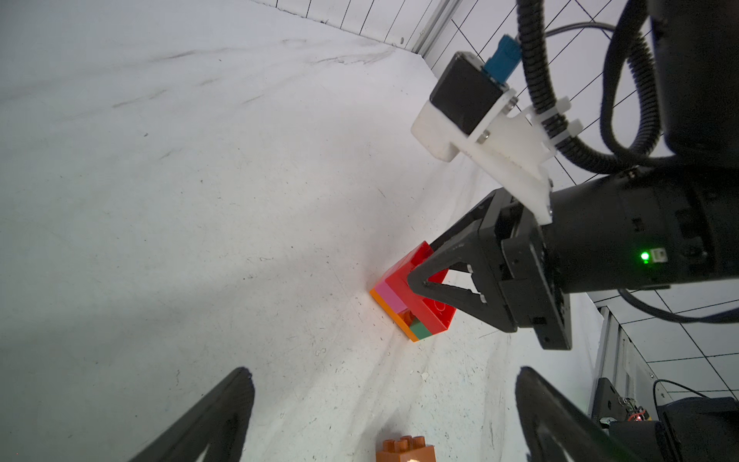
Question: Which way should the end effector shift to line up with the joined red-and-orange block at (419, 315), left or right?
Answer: Right.

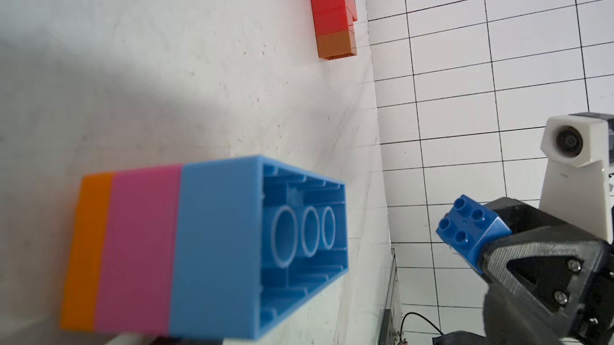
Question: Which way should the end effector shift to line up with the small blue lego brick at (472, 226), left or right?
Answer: Right.

